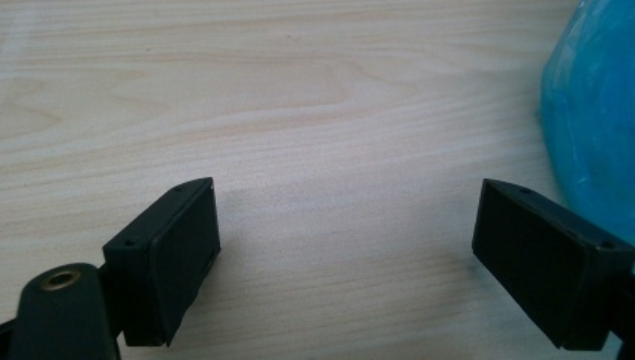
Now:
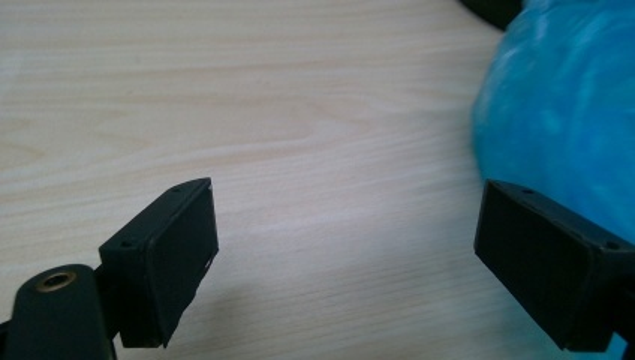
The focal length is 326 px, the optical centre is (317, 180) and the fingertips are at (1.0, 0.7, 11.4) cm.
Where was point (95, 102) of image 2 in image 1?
[111, 62]
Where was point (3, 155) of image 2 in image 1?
[20, 120]
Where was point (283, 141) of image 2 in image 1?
[316, 107]
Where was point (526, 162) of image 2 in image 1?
[613, 137]
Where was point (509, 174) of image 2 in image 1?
[589, 149]
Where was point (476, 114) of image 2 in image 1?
[550, 76]
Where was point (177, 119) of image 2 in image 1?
[199, 80]
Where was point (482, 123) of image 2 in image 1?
[558, 87]
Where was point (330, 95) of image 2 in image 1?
[370, 53]
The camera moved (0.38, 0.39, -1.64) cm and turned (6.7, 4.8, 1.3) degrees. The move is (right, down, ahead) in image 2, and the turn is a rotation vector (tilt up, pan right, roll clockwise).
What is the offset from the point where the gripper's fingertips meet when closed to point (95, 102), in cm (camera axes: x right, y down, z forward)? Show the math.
In image 1: (111, 62)
Lens distortion: small, but the shift is too small to rely on once the turn is undone
Depth by eye ≈ 15.7 cm
Right of the camera = (x − centre x) × depth / focal length = (95 − 317) × 15.7 / 326 = -10.7 cm
Down from the camera = (y − centre y) × depth / focal length = (102 − 180) × 15.7 / 326 = -3.8 cm
From the fingertips = (right, down, depth) − fingertips = (-10.7, -3.8, 15.7) − (1.0, 0.7, 11.4) = (-11.7, -4.5, 4.3) cm
Would closing now pinch that exact spot? no
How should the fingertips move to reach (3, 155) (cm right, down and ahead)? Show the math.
In image 1: (20, 120)
Lens distortion: small
With the camera's turn undone = (20, 120) rotated by (-6.7, -4.8, -1.3) degrees = (-30, 163)
Disparity in x = -30 − 3 = -33 px
Pixels from centre = -30 − 317 = -347 px
Depth = (focal length × move right − pixels from centre × move ahead) / disparity = (326 × 0.38 − (-347) × (-1.64)) / (-33) = (123.88 − 569.08) / (-33) = -445.2 / (-33) = 13.5 cm
Right of the camera = (x − centre x) × depth / focal length = (3 − 317) × 13.5 / 326 = -13.0 cm
Down from the camera = (y − centre y) × depth / focal length = (155 − 180) × 13.5 / 326 = -1.0 cm
From the fingertips = (right, down, depth) − fingertips = (-13.0, -1.0, 13.5) − (1.0, 0.7, 11.4) = (-14.0, -1.7, 2.1) cm
Would closing now pinch that exact spot? no
